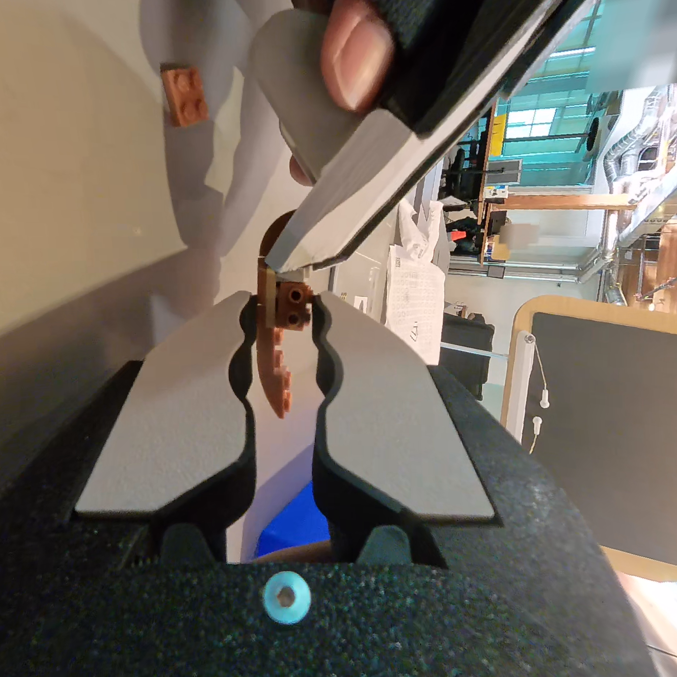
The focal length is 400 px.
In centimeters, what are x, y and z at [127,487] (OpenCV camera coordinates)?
(-3.6, 2.5, 6.3)

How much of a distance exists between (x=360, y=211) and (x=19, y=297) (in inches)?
3.59

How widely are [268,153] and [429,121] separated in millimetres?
103

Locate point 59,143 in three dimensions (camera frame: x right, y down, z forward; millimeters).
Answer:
(-70, -49, 88)

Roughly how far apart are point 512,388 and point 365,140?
54.5cm

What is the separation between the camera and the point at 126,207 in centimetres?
11.0

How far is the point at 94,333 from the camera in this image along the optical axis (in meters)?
0.106

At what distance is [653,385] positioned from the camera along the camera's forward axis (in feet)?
1.940

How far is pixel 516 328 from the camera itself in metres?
0.608

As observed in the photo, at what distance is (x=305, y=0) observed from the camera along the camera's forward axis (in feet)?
0.417

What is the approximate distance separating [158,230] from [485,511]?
0.118 m

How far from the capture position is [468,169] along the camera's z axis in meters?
4.246

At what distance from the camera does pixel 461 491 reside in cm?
7.1

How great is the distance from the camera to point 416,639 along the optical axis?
0.049 m

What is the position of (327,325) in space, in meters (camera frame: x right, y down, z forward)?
(-0.004, -0.004, 0.110)

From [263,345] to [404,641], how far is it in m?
0.101

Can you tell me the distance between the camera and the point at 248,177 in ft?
0.547
